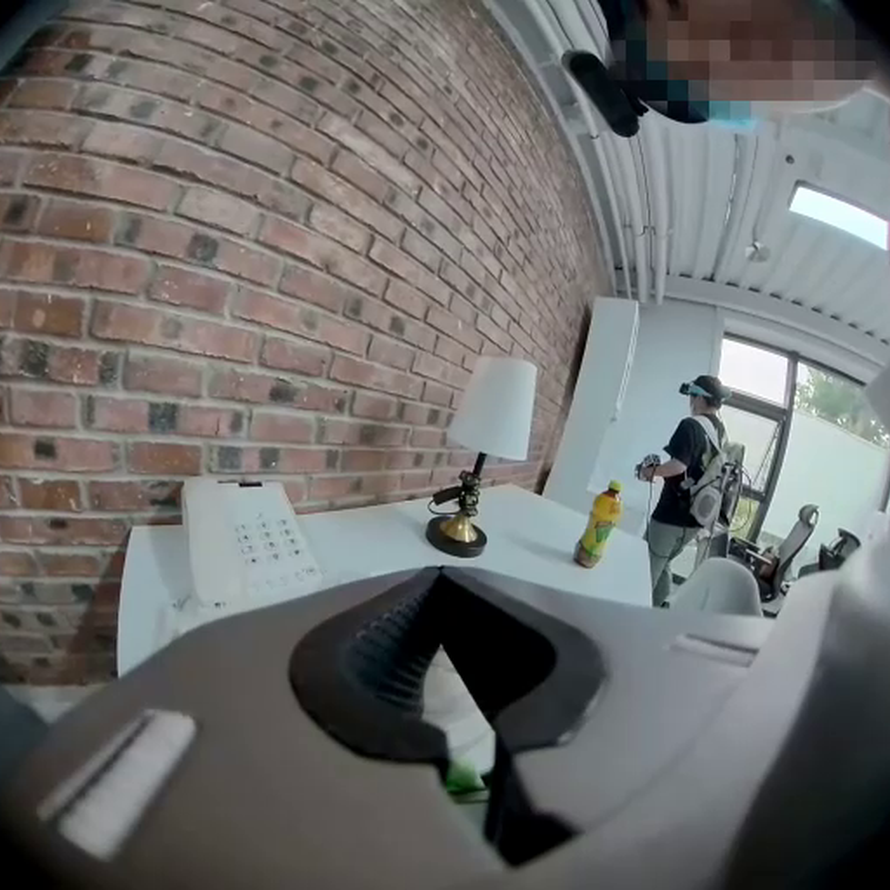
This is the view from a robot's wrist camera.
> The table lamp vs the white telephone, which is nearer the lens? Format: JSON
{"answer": "white telephone"}
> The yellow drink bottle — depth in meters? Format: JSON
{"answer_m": 0.52}
